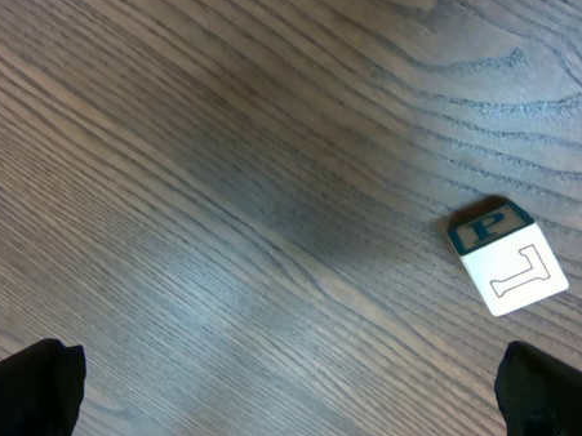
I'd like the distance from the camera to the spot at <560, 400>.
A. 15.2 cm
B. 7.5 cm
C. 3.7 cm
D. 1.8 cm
B
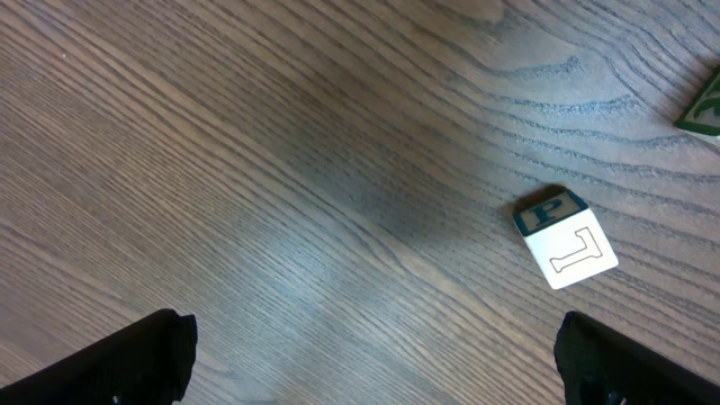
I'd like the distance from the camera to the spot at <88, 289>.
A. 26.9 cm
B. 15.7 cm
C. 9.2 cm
A
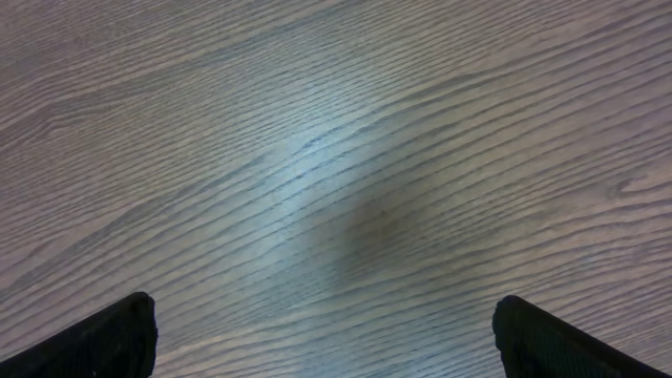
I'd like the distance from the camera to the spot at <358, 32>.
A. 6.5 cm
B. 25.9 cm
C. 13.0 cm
B
